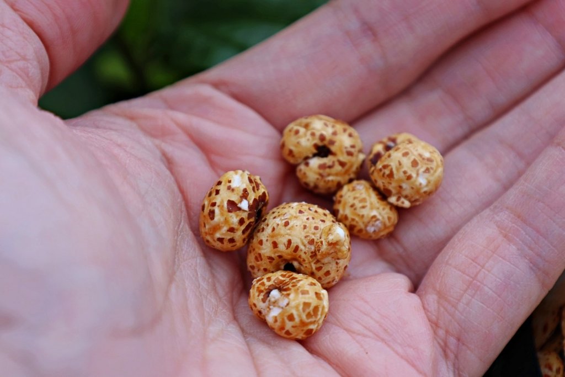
camera-to-speckled snack puff at (300, 243) distance (mm) = 187
pixel (310, 218) z distance from camera (mm) = 190
nearer to lens (pixel (320, 79) / pixel (313, 295)) = pixel (313, 295)
est. distance the speckled snack puff at (300, 243) to pixel (313, 295) (mm) = 13
pixel (165, 117) distance from lens (mm) = 207
Euclidean pixel (165, 117)–pixel (310, 218) (mm) = 46
